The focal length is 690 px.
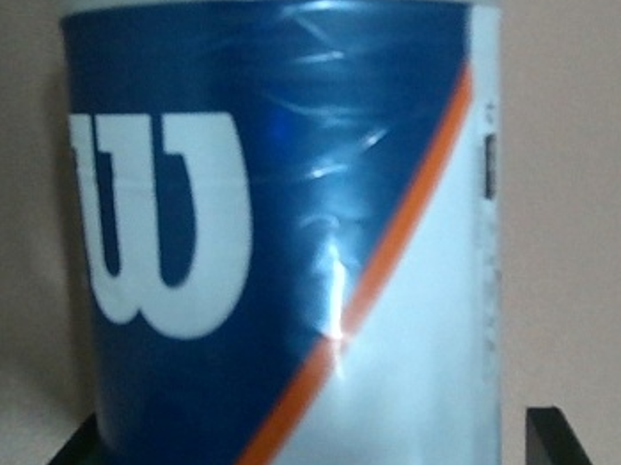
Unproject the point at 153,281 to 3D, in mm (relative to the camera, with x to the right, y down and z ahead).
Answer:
(-24, 7, 110)

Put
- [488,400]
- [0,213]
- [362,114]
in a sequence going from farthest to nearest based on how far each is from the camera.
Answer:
1. [0,213]
2. [488,400]
3. [362,114]

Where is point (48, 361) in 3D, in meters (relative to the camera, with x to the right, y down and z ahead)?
(-0.061, 0.030, 0.169)

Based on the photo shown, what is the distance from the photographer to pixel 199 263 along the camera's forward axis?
10.6 centimetres

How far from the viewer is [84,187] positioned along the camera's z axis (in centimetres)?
11.8

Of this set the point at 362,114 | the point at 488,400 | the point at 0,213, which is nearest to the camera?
the point at 362,114

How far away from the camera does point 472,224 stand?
0.392ft

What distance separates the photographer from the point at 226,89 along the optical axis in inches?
3.90

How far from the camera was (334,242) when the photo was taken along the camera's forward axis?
104 mm

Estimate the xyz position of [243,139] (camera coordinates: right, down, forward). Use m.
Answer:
(-0.010, -0.014, 0.101)

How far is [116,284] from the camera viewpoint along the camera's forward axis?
0.116 metres

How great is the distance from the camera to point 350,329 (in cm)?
10.7

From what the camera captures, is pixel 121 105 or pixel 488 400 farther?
pixel 488 400

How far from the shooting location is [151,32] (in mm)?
100

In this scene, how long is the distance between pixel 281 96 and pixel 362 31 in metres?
0.015

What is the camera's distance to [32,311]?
16.3 cm

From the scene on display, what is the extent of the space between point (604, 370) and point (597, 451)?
2.8cm

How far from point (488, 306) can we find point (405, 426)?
32 millimetres

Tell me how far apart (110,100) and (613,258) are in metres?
0.148

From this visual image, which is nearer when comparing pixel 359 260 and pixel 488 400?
pixel 359 260

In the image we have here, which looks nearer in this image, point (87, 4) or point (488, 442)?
point (87, 4)

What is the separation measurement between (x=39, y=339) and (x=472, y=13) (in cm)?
12.0
